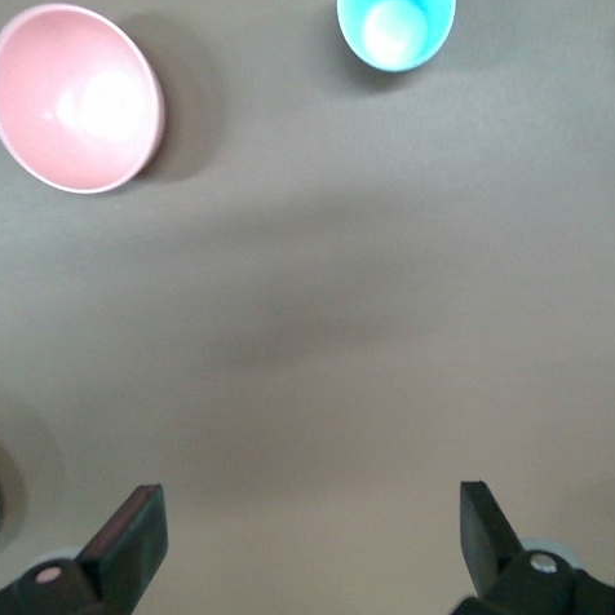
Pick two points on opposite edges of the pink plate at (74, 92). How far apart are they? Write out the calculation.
Actual size ≈ 13.5 cm
Edges: (14, 156), (130, 40)
Size in pixels = √((130 − 14)² + (156 − 40)²) = 164 px
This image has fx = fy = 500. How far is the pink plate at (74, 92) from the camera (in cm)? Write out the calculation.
Distance = focal length × actual size / size in pixels = 500 × 13.5 / 164 = 41.2 cm
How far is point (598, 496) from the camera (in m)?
0.50
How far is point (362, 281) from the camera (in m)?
0.46
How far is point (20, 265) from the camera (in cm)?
48.3
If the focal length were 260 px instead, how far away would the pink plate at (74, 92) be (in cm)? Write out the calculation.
Distance = focal length × actual size / size in pixels = 260 × 13.5 / 164 = 21.4 cm
